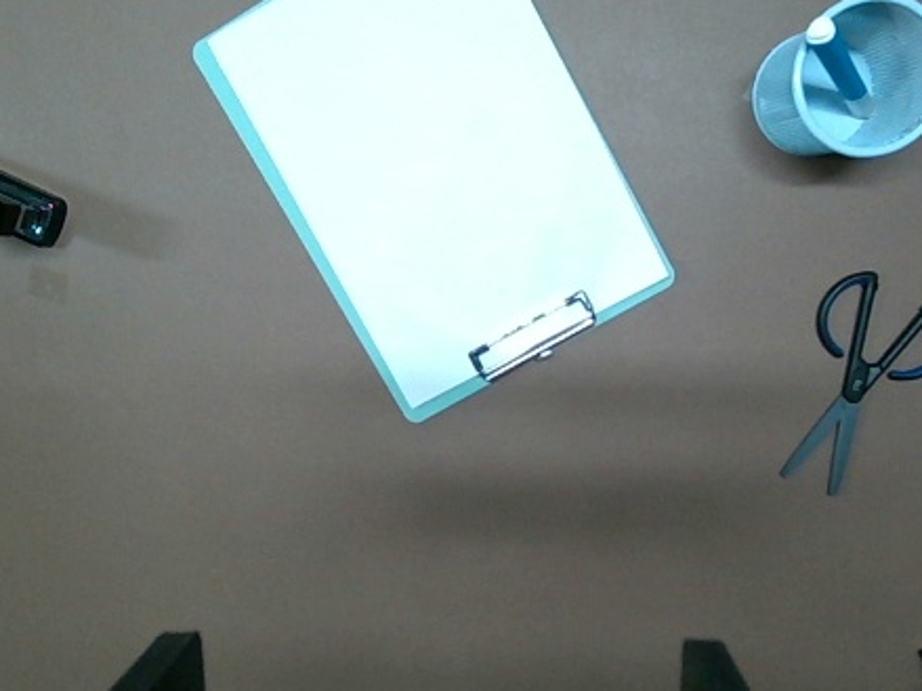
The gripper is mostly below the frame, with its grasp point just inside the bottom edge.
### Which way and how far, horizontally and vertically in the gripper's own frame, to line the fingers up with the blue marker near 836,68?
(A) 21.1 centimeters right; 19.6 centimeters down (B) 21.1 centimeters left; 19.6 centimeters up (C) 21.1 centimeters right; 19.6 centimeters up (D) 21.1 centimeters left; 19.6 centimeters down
C

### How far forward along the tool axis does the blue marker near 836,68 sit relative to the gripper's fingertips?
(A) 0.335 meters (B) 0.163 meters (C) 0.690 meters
A

